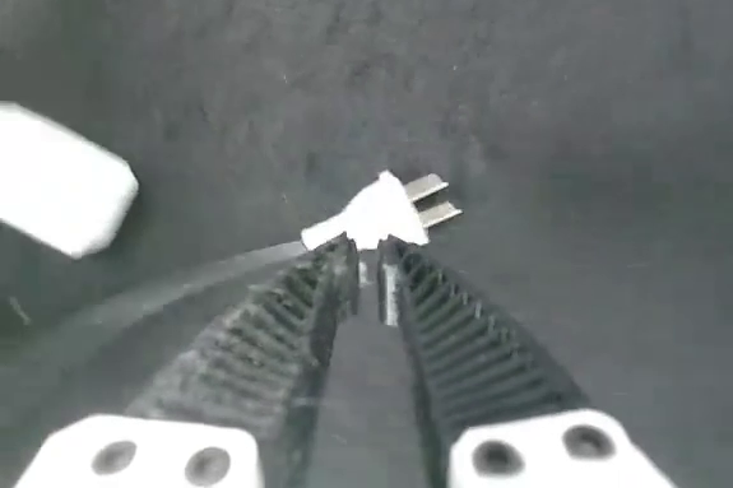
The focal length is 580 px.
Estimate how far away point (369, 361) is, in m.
0.213
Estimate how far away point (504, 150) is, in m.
0.202
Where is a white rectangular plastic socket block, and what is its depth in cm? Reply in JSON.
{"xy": [66, 189], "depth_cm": 18.5}
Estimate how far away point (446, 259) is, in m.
0.207
